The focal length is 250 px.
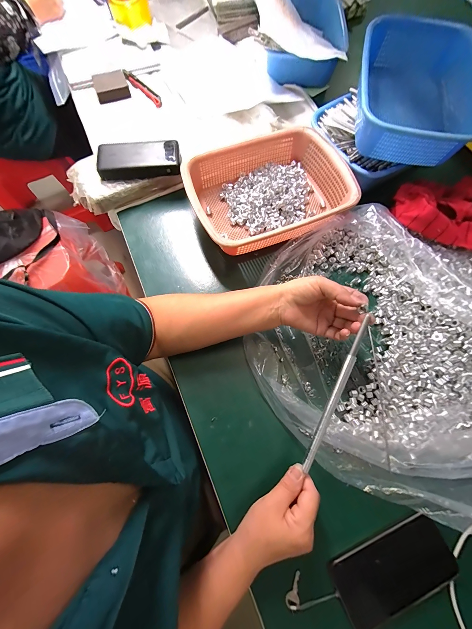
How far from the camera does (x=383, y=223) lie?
0.473 metres

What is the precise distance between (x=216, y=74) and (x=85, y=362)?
0.841m

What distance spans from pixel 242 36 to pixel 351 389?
947 mm

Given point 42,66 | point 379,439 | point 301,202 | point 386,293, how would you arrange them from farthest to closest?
point 42,66 > point 301,202 > point 386,293 > point 379,439

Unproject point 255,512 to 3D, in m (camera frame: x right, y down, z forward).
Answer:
(0.024, 0.243, 0.301)

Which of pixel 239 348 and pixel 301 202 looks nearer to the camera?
pixel 239 348

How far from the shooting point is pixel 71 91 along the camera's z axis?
58.6 centimetres

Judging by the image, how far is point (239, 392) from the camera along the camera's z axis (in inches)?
15.69

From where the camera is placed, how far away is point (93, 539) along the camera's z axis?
0.174 metres

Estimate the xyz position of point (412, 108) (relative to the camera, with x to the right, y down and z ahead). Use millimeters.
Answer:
(351, -409, 487)

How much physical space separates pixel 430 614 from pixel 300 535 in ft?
0.764

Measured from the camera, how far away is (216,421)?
385mm

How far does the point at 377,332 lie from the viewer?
437 mm

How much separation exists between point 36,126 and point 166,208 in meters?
0.687

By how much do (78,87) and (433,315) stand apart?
0.911 m

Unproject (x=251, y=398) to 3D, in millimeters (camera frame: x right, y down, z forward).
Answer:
(25, 136, 396)

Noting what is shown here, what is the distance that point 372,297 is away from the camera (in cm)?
45.7

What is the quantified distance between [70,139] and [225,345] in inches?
37.63

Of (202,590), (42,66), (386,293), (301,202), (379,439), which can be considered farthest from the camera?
(42,66)

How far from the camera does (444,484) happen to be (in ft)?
1.136

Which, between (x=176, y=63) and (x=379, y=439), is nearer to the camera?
(x=379, y=439)

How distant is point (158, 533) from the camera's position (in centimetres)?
21.1

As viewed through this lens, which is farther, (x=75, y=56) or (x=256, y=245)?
(x=75, y=56)
